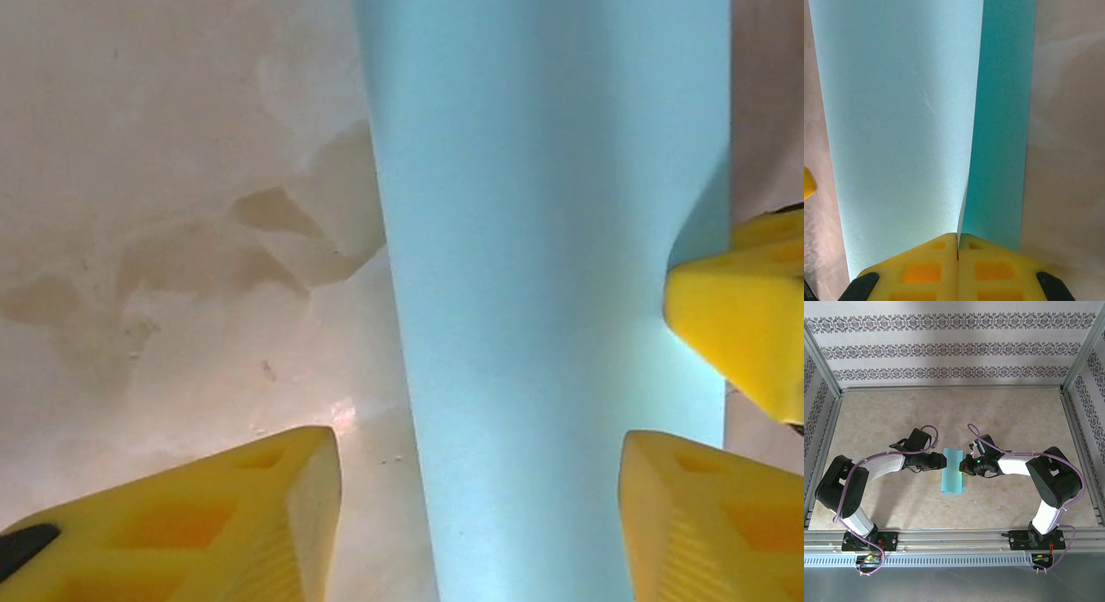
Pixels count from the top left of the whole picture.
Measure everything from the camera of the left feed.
1. Would the paper at (552, 234) remain out ahead of the end effector after it moves 0.1 meters forward? Write 1 for yes and 0 for no.
0
2. Looking at the image, does the paper at (552, 234) sit to the right of the end effector? Write 1 for yes and 0 for no.
1
3. Relative to the claw's center line in the wrist camera, how far up or down is the paper at (552, 234)? Tell me briefly.
Just 0.007 meters up.
